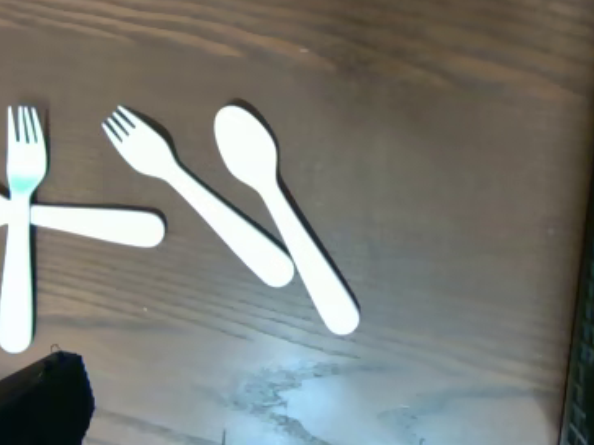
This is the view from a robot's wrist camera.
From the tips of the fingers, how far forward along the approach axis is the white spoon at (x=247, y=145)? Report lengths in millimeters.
About 248 mm.
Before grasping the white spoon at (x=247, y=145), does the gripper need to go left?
Yes.
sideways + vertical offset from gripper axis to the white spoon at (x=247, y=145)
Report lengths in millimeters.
Go 52 mm left and 49 mm down.
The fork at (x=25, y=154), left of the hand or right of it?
It's left for the fork at (x=25, y=154).
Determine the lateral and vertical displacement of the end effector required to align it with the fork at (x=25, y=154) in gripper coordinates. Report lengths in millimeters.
You'd move 201 mm left and 57 mm down.
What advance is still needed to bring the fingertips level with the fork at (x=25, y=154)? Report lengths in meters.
Close to 0.254 m.
